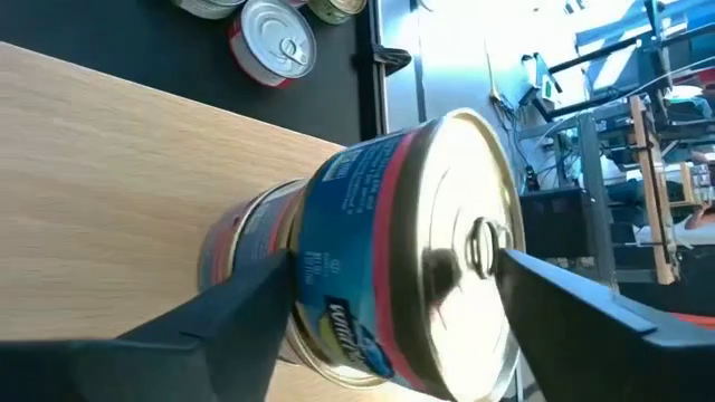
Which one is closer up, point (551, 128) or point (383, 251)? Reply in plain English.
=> Point (383, 251) is nearer the lens.
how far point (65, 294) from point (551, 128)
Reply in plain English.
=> 329.0 cm
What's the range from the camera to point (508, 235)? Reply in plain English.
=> Roughly 12.0 cm.
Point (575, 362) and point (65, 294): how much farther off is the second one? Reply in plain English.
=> 6.5 cm behind.
